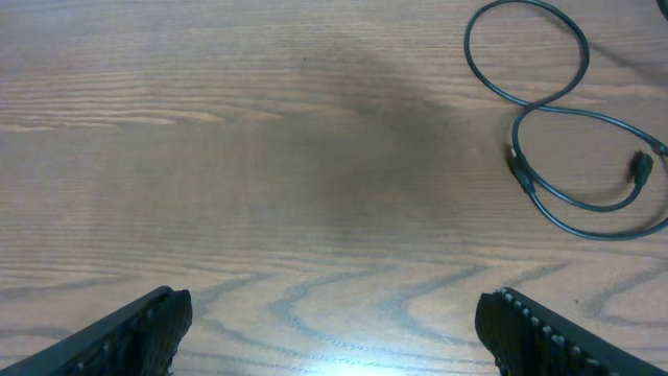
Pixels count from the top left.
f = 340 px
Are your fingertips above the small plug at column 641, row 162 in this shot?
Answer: No
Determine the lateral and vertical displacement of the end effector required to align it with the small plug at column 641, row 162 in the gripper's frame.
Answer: Right 326 mm and down 61 mm
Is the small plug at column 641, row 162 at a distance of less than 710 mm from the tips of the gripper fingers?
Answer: Yes
